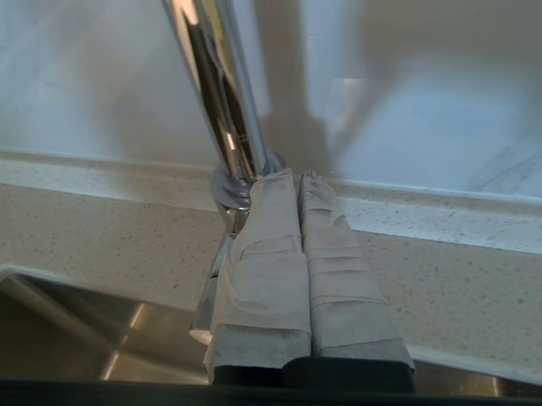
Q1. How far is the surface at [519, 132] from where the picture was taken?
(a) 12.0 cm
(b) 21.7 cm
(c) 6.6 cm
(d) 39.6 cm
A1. b

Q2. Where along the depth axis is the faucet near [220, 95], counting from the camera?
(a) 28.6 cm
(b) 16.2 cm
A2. b

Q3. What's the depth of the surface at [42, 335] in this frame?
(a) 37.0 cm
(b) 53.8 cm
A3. a

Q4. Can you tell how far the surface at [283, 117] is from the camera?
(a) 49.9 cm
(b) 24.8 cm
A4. b

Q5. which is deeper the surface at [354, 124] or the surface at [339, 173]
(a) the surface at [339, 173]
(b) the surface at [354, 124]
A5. a

